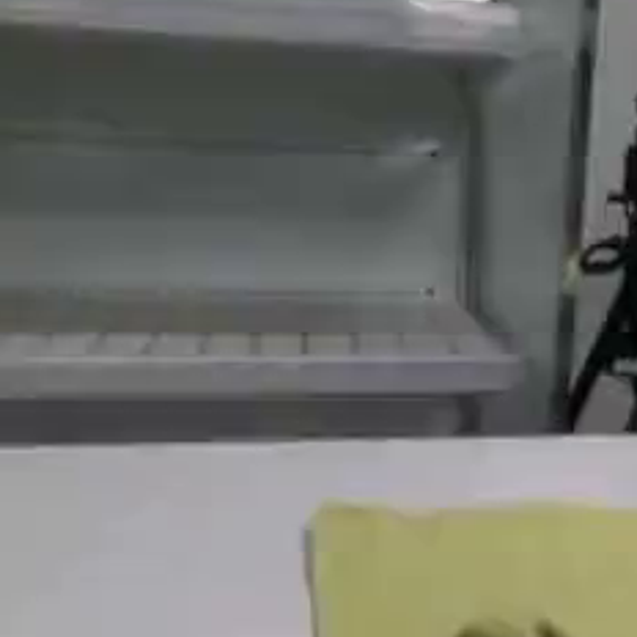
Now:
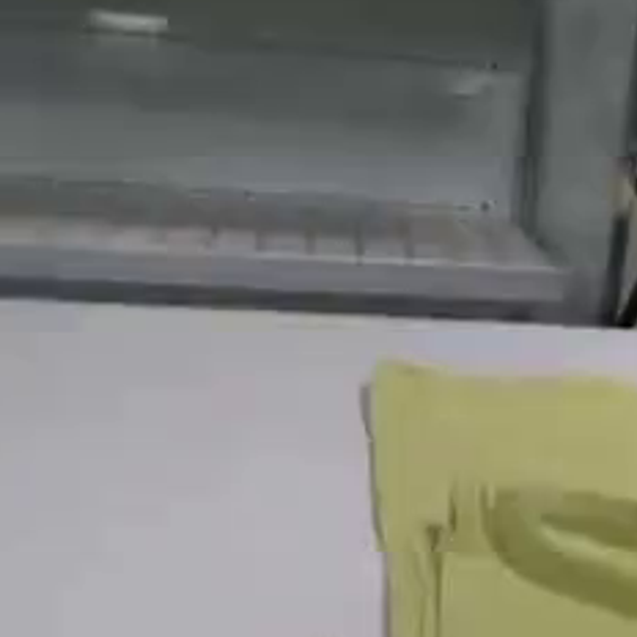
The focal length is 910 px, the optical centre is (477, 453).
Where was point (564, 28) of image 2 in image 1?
[498, 117]
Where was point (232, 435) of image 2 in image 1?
[165, 602]
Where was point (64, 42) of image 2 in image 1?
out of view
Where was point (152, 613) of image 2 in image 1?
out of view
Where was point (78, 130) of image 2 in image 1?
[12, 237]
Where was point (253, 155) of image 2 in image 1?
[194, 252]
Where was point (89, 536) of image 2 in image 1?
out of view
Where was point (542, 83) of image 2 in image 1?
[479, 169]
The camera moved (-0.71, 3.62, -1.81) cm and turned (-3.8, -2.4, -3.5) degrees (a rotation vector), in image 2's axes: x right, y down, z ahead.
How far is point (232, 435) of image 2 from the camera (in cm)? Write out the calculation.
In image 1: (165, 602)
Lens distortion: small
Without the rotation = (165, 602) rotated by (3.8, 2.4, 3.5) degrees = (203, 521)
Shift in y = 521 − 435 = 86 px
Pixels from centre = 521 − 453 = 68 px
Depth = (focal length × move down − pixels from centre × move ahead) ÷ shift = (910 × 3.62 − 68 × (-1.81)) ÷ 86 = (3294.2 − (-123.08)) ÷ 86 = 3417.28 ÷ 86 = 39.7 cm
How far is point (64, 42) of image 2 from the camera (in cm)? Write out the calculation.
In image 1: out of view, so can't triangulate
Estimated depth ≈ 121.7 cm
